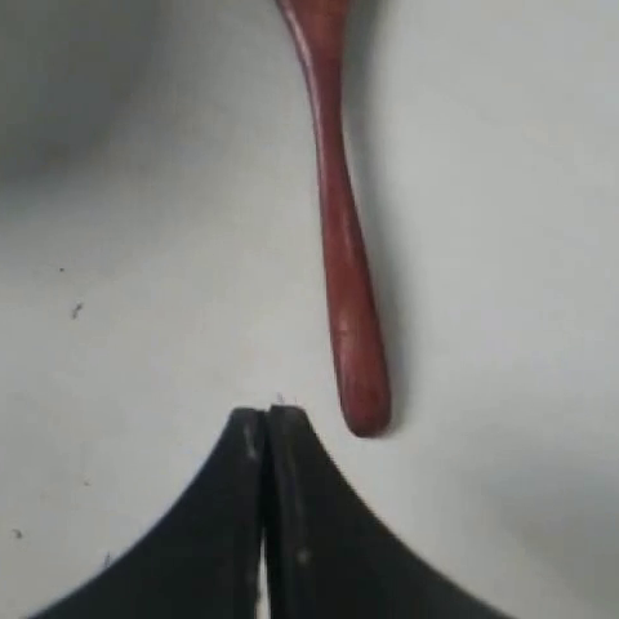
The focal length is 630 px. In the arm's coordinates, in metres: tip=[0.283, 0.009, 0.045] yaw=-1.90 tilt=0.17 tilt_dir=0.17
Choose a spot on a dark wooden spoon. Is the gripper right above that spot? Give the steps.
Dark wooden spoon: at (316, 22)
Where the gripper would land: (285, 348)
Error right in the picture ≈ 0.005 m
Error up in the picture ≈ 0.087 m
Picture right, in the arm's axes = (cos(yaw), sin(yaw)) = (cos(-1.90), sin(-1.90)) = (-0.323, -0.946)
Picture up, in the arm's axes = (-sin(yaw), cos(yaw)) = (0.946, -0.323)
Move = error right × picture right + error up × picture up = 0.005 × (-0.323, -0.946) + 0.087 × (0.946, -0.323) = (0.081, -0.033) m
New position = tip + move = (0.283, 0.009) + (0.081, -0.033) = (0.364, -0.024) m
Length of the move = √(0.081² + (-0.033)²) = 0.087 m
Lined up (within 0.02 m)? 0.087 ≥ 0.02, so no
